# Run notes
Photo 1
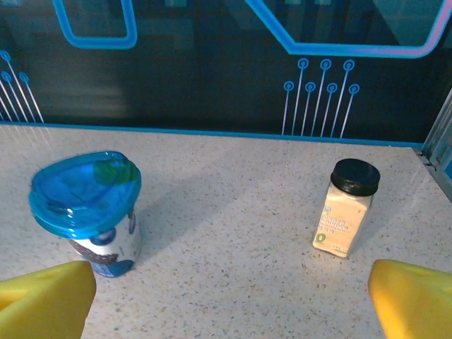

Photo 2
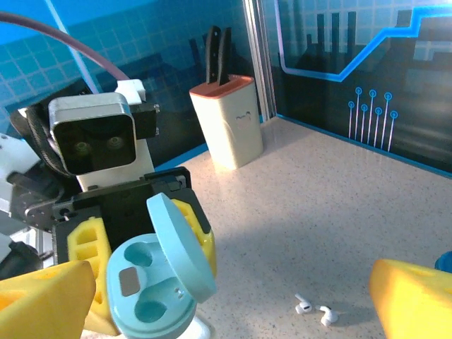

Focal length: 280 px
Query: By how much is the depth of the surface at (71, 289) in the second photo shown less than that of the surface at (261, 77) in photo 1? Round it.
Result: 39 cm
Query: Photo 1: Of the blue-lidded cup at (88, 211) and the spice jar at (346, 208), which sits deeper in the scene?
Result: the spice jar
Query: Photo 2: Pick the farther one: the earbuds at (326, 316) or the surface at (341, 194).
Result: the surface at (341, 194)
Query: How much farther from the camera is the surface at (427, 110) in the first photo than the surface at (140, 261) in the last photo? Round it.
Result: 33 cm
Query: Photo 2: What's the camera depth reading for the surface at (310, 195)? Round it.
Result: 58 cm
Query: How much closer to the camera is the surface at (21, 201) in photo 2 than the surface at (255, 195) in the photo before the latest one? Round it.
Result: 13 cm
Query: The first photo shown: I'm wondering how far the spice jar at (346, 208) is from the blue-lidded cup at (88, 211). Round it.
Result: 23 cm
